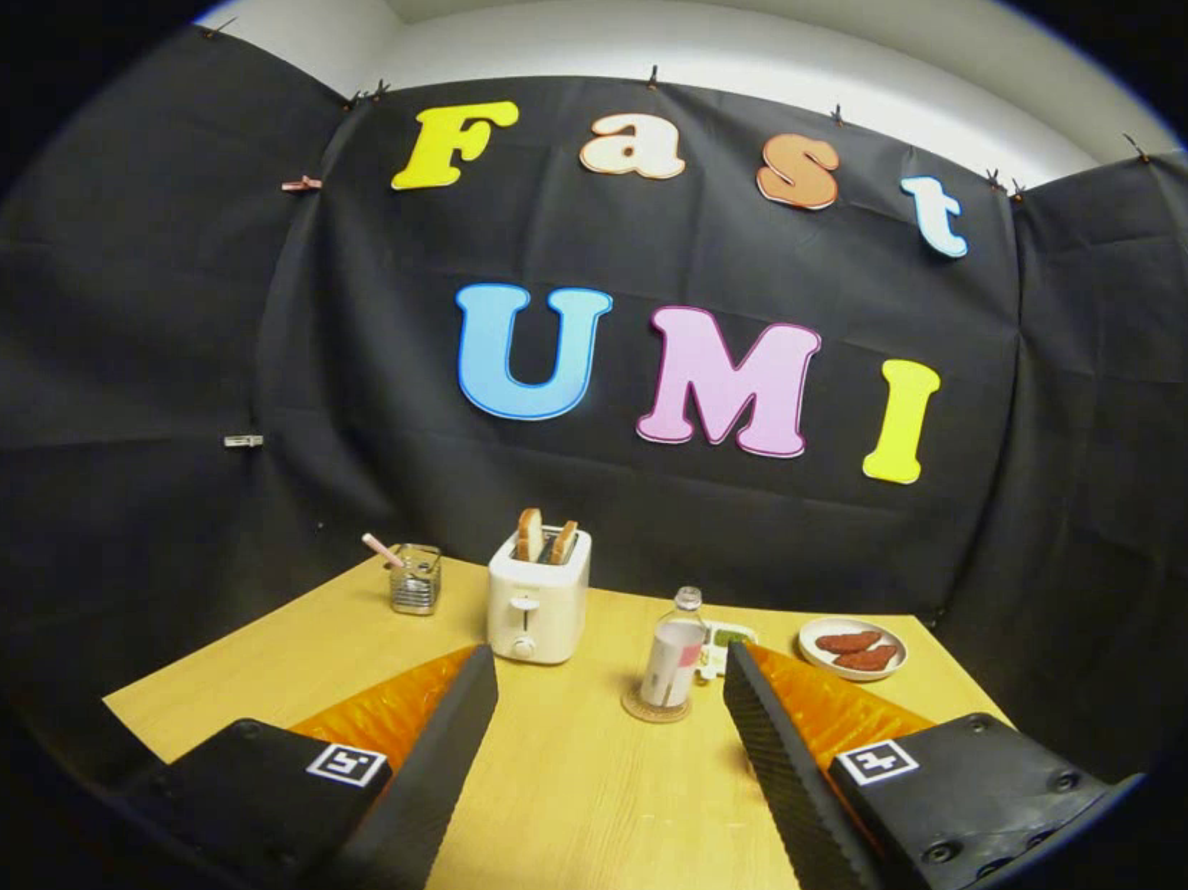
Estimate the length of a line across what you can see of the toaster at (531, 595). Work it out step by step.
True span: about 12.9 cm
Opposite edges: (488, 594), (586, 597)
Span in the image = sqrt((586 - 488)^2 + (597 - 594)^2) = 98 px
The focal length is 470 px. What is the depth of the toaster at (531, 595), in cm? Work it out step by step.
Distance = focal length * true span / span in the image = 470 * 12.9 / 98 = 61.9 cm
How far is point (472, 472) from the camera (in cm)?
94.4
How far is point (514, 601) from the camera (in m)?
0.56
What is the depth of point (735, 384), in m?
0.93
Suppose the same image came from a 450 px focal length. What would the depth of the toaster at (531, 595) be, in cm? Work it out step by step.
Distance = focal length * true span / span in the image = 450 * 12.9 / 98 = 59.2 cm
